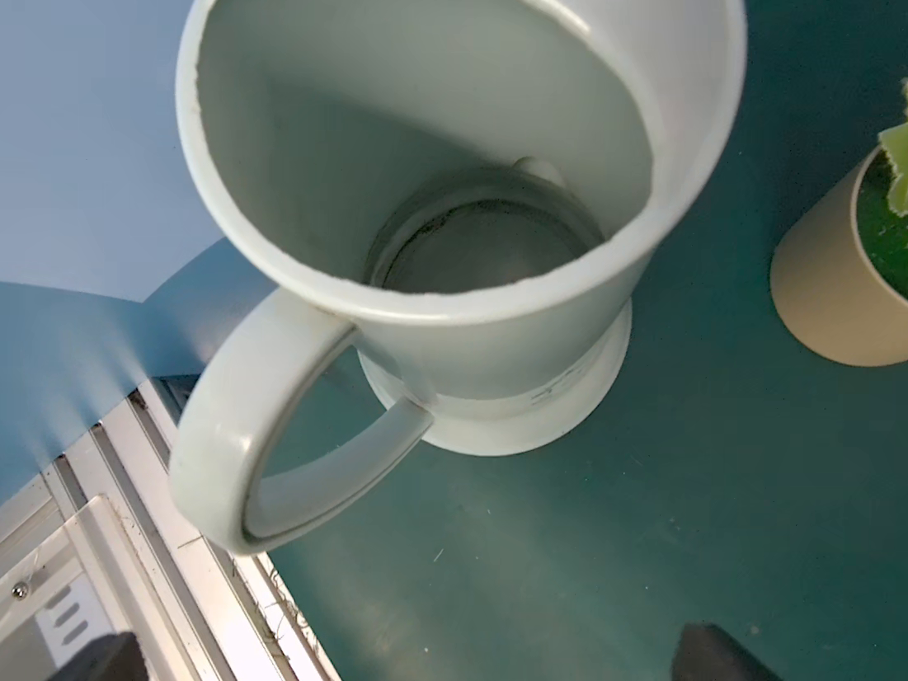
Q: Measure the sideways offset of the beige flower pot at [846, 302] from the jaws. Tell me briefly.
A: 17.3 centimeters right, roughly.
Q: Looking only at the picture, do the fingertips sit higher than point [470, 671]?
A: Yes.
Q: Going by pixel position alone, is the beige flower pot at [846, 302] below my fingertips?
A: No.
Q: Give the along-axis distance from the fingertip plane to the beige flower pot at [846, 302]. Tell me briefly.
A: Around 13.5 centimeters forward.
